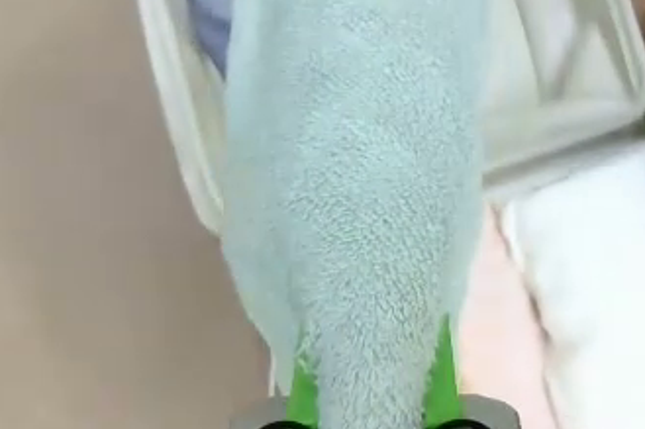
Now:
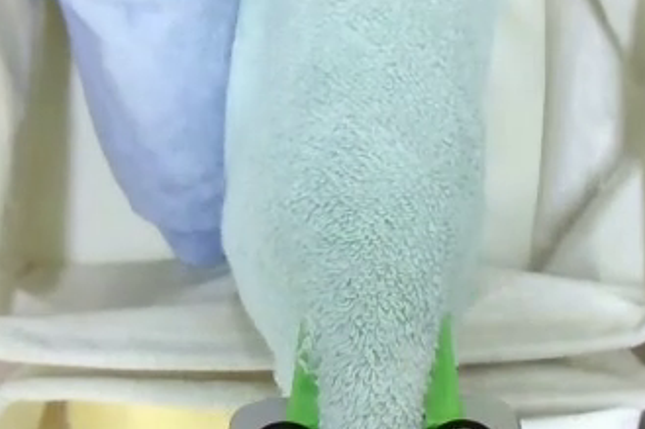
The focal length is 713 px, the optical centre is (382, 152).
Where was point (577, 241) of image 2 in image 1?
[571, 85]
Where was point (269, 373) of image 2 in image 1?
hidden
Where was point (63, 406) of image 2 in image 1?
hidden
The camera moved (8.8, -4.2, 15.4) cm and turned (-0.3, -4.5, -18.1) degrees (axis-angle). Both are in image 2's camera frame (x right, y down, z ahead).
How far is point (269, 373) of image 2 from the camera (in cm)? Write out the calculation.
Match in image 1: hidden, so can't triangulate
Depth ≈ 22.5 cm
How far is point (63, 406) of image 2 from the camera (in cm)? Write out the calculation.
Match in image 1: hidden, so can't triangulate
Depth ≈ 27.9 cm
